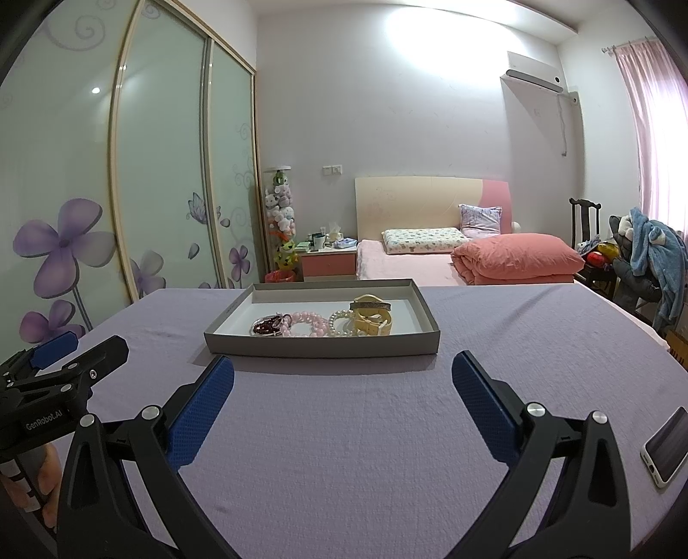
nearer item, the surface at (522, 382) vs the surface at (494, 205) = surface at (522, 382)
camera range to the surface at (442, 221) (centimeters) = 219
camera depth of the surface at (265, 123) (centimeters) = 209
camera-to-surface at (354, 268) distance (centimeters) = 211
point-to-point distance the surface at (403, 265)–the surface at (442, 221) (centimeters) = 83
